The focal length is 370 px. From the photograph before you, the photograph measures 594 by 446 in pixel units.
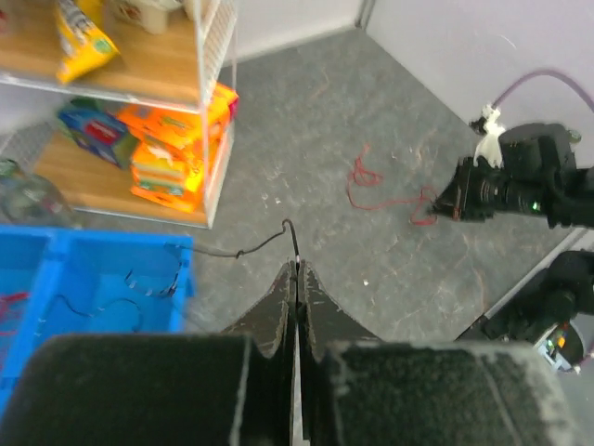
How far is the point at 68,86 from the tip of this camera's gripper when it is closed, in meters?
0.360

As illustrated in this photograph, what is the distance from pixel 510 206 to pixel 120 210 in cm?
57.1

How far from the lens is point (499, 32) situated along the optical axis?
72.4 cm

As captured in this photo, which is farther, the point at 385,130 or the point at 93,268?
the point at 385,130

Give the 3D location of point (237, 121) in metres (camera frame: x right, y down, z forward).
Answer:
(-0.128, -0.200, 0.710)

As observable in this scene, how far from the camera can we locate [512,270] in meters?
0.646

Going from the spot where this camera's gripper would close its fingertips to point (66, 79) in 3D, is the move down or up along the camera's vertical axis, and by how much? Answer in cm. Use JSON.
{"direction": "up", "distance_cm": 16.1}

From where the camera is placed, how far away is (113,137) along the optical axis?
0.552 metres

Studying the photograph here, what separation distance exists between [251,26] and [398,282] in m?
0.619

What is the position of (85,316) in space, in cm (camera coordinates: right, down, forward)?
(-28.6, 12.2, 47.5)

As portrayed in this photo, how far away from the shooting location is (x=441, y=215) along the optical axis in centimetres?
60.5

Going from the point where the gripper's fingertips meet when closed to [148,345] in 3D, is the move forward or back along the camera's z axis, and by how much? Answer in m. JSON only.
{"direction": "back", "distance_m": 0.116}

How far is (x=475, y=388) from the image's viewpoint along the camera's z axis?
3.1cm

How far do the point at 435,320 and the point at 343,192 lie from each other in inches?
10.48

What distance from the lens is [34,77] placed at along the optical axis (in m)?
0.365

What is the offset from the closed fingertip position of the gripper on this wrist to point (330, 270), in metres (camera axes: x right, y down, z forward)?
(0.048, 0.056, 0.438)

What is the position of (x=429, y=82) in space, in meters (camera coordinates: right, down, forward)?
(0.306, -0.342, 0.875)

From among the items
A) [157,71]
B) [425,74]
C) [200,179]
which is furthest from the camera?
[425,74]

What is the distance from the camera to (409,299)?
585 millimetres

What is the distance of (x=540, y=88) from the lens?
707 millimetres

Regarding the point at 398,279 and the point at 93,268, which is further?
the point at 398,279

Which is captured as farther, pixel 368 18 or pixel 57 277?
pixel 368 18

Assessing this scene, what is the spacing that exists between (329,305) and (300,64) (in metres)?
0.825

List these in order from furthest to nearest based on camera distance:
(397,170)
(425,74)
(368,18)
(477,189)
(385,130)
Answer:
(368,18) → (425,74) → (385,130) → (397,170) → (477,189)

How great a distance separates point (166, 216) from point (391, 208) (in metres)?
0.390

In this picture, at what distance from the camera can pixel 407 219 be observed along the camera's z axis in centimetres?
66.2

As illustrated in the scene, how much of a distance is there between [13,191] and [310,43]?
70.2 cm
